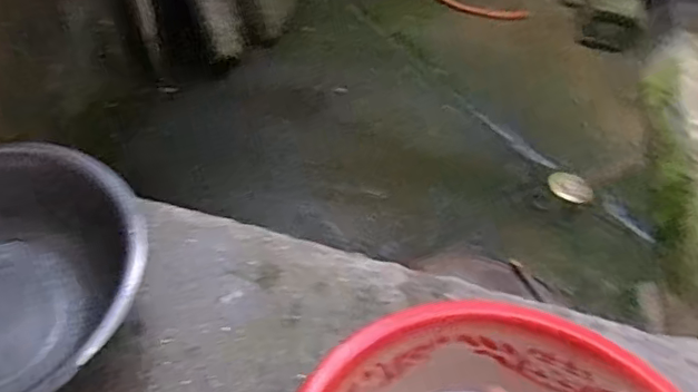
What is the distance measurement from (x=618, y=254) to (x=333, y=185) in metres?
0.852

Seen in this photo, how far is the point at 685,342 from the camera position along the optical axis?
2.341 feet

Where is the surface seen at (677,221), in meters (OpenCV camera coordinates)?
(0.916, 0.070, 1.844)

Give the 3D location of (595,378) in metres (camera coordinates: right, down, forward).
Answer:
(0.211, 0.157, 0.561)

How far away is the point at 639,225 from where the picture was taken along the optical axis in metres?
1.927

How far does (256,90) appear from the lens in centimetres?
203.2

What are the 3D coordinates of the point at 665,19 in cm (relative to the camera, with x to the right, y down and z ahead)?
(112.0, -63.1, 233.4)

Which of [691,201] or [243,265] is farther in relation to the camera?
[691,201]

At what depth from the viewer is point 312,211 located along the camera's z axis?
187.0cm

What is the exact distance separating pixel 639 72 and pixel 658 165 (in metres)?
0.531

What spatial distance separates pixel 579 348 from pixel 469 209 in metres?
1.461

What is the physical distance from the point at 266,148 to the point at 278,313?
133.3 cm

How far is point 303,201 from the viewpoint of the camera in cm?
189.8

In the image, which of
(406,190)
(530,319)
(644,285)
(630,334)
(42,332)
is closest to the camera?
(530,319)

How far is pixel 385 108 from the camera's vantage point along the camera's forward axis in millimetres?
2038

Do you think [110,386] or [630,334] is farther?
[630,334]

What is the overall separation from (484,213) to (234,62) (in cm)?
94.1

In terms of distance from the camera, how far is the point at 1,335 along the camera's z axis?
628 mm

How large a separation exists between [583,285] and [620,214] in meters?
0.241

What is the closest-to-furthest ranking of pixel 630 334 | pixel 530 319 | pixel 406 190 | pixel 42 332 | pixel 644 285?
1. pixel 530 319
2. pixel 42 332
3. pixel 630 334
4. pixel 644 285
5. pixel 406 190

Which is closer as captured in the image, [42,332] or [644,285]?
[42,332]

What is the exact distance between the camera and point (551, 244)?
1950mm

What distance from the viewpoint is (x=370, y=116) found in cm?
202.7
